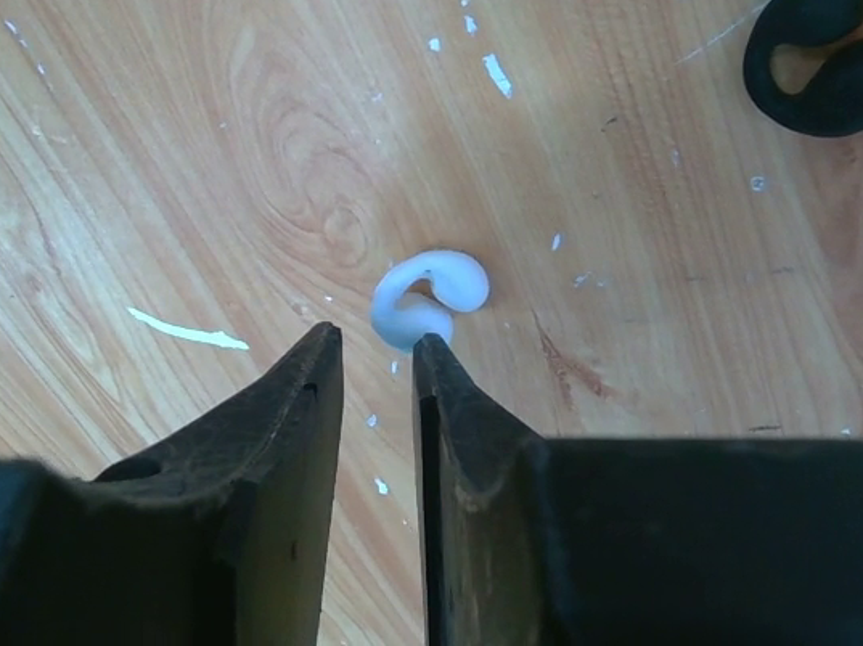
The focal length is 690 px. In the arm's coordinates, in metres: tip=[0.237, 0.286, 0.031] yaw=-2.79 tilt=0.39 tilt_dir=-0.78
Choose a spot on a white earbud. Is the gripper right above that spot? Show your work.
White earbud: pixel (428, 296)
Spot straight below the gripper: (386, 307)
Gap right in the picture ≈ 0.009 m
Gap up in the picture ≈ 0.002 m
Picture right, in the arm's axes = (cos(yaw), sin(yaw)) = (cos(-2.79), sin(-2.79)) = (-0.939, -0.344)
Picture up, in the arm's axes = (-sin(yaw), cos(yaw)) = (0.344, -0.939)
Move = gap right · picture right + gap up · picture up = 0.009 · (-0.939, -0.344) + 0.002 · (0.344, -0.939) = (-0.008, -0.005) m
Goal = tip + move = (0.237, 0.286) + (-0.008, -0.005) = (0.229, 0.281) m
Distance to move = √((-0.008)² + (-0.005)²) = 0.009 m
Lined up (within 0.02 m)? 0.009 < 0.02, so yes
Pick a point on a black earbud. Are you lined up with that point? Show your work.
Black earbud: pixel (828, 53)
Spot straight below the gripper: (386, 307)
Gap right in the picture ≈ 0.077 m
Gap up in the picture ≈ 0.061 m
Picture right, in the arm's axes = (cos(yaw), sin(yaw)) = (cos(-2.79), sin(-2.79)) = (-0.939, -0.344)
Picture up, in the arm's axes = (-sin(yaw), cos(yaw)) = (0.344, -0.939)
Move = gap right · picture right + gap up · picture up = 0.077 · (-0.939, -0.344) + 0.061 · (0.344, -0.939) = (-0.051, -0.084) m
Goal = tip + move = (0.237, 0.286) + (-0.051, -0.084) = (0.186, 0.202) m
Distance to move = √((-0.051)² + (-0.084)²) = 0.098 m
Lined up (within 0.02 m)? 0.098 ≥ 0.02, so no
